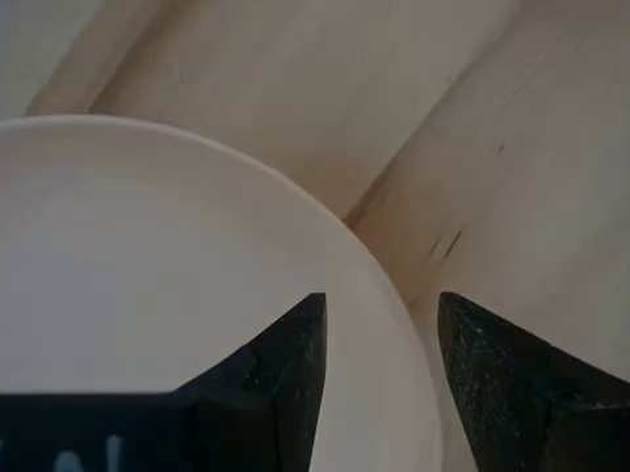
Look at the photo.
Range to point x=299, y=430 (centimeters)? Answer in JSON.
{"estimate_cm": 7.6}
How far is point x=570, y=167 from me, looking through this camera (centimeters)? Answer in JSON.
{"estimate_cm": 12.3}
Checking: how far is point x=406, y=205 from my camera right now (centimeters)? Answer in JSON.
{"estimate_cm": 12.6}
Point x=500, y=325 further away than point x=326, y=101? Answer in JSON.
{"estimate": false}
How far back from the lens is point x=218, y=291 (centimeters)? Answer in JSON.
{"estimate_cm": 12.9}
